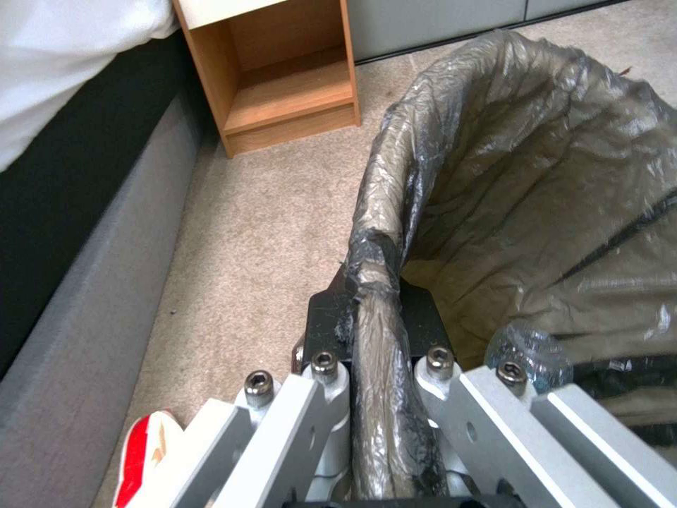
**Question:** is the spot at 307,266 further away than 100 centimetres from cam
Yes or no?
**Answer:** no

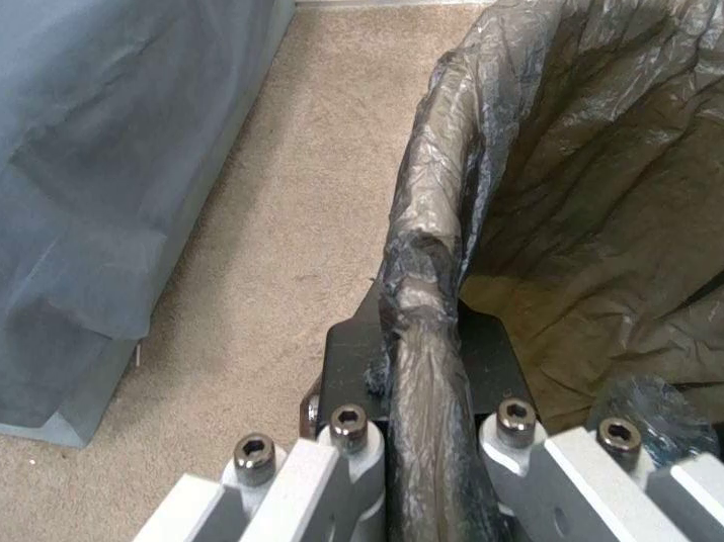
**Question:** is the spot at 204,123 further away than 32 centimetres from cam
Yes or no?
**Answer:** yes

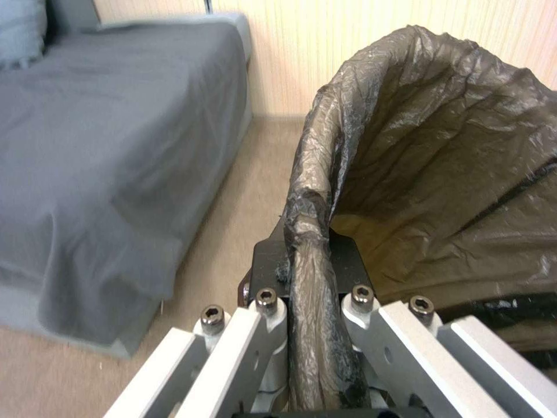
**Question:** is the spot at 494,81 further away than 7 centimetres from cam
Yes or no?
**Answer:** yes

